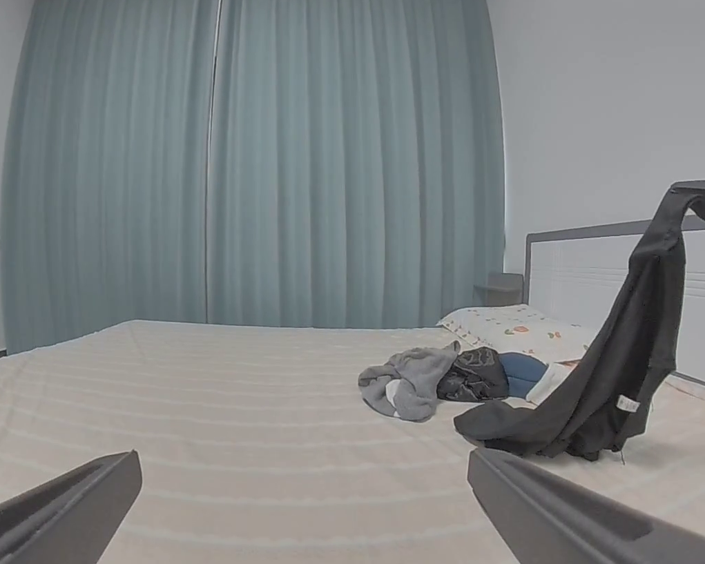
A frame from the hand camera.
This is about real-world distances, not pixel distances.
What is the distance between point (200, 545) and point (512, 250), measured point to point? 197 cm.
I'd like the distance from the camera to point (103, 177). 182 cm.
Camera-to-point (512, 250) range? 193 cm.
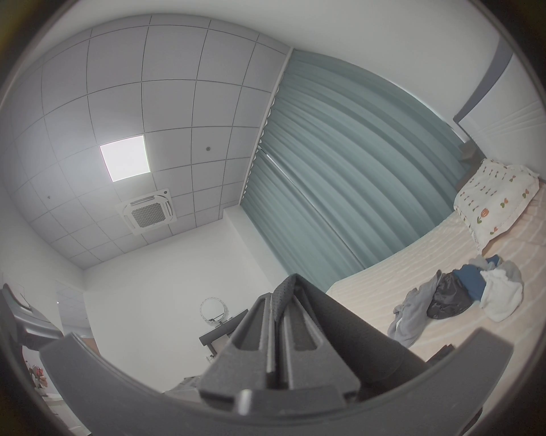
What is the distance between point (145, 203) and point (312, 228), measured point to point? 271 cm.
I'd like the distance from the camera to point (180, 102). 124 cm.
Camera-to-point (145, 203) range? 192 cm.
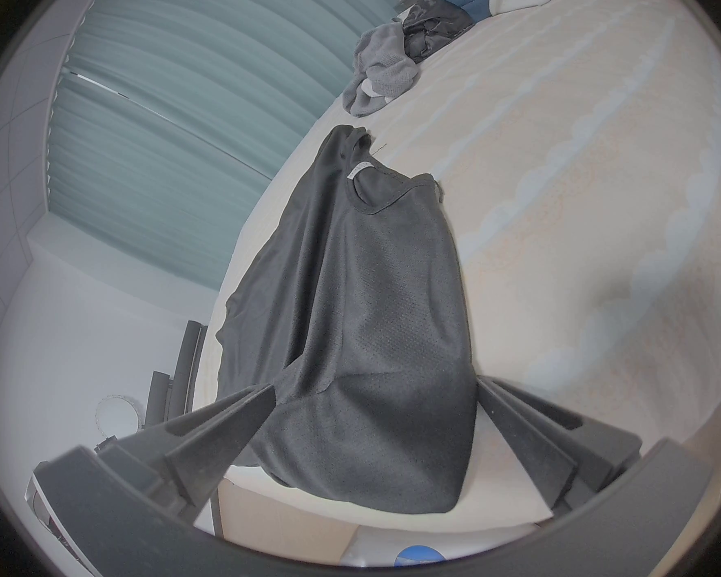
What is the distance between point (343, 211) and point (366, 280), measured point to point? 10 cm.
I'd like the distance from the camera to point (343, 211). 22 cm.
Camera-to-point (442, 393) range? 8 cm.
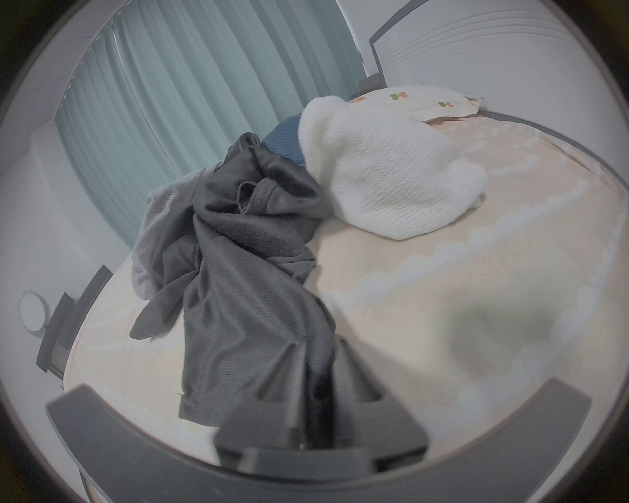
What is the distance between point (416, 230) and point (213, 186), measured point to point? 15 cm.
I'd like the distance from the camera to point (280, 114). 99 cm.
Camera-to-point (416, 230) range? 10 cm.
